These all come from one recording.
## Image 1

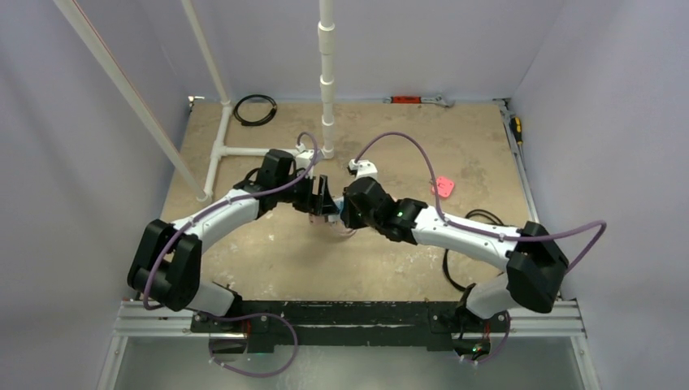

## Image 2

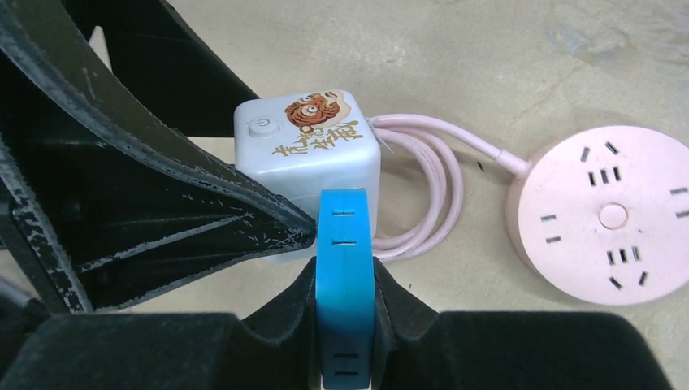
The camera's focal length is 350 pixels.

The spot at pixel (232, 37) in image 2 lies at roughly 29.0 centimetres from the camera.
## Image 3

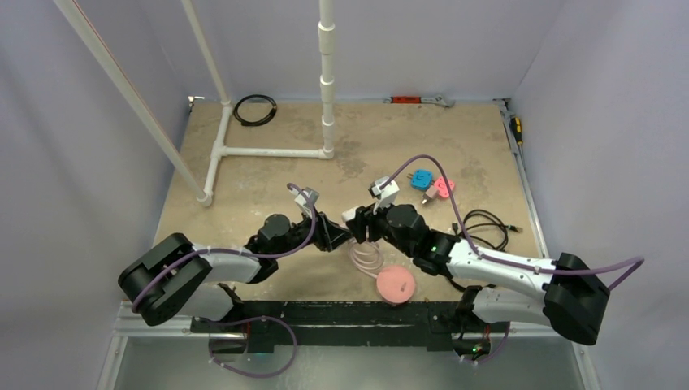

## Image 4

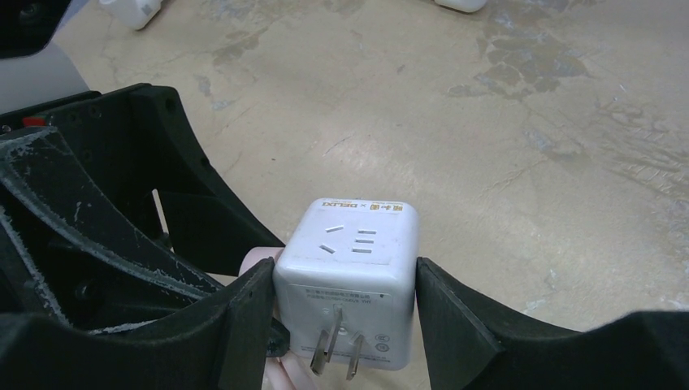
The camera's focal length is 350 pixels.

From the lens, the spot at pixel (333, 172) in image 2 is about 13.1 centimetres away.
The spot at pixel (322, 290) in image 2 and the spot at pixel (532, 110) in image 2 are 20.4 centimetres apart.
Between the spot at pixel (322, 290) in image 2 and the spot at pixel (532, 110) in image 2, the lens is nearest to the spot at pixel (322, 290) in image 2.
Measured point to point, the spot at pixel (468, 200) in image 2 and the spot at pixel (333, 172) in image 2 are 14.2 centimetres apart.
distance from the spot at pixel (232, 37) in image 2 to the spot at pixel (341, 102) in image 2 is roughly 18.8 centimetres
